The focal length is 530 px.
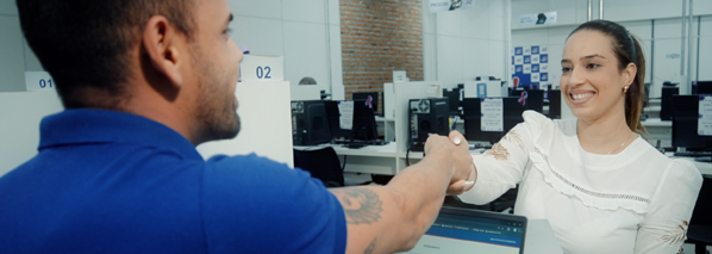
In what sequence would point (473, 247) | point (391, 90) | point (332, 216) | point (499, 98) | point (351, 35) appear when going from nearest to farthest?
point (332, 216), point (473, 247), point (499, 98), point (391, 90), point (351, 35)

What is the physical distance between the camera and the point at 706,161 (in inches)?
143

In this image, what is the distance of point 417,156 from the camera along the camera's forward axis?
14.5 feet

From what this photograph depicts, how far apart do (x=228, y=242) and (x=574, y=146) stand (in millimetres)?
1306

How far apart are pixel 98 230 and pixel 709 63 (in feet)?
49.3

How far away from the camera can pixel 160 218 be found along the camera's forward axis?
51 cm

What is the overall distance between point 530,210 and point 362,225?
103cm

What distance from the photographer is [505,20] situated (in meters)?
13.9

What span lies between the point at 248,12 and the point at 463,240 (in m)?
6.98

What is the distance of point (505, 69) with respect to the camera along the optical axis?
1381 centimetres

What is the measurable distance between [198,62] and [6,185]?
9.1 inches

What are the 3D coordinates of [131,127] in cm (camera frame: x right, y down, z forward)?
(-24, 0, 58)

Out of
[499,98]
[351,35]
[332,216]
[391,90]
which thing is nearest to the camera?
[332,216]

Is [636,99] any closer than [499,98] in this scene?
Yes

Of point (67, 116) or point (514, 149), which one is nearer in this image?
point (67, 116)

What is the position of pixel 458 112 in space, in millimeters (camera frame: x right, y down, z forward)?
(1492, -206, 7602)

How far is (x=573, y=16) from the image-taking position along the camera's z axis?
1410 centimetres

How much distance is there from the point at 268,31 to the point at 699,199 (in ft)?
20.6

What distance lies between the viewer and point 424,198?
0.70 meters

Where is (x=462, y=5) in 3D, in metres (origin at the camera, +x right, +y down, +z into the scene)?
(1.82, -2.06, 8.98)

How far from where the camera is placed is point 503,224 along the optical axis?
103 centimetres

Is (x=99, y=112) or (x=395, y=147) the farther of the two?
(x=395, y=147)

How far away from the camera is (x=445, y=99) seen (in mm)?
4639
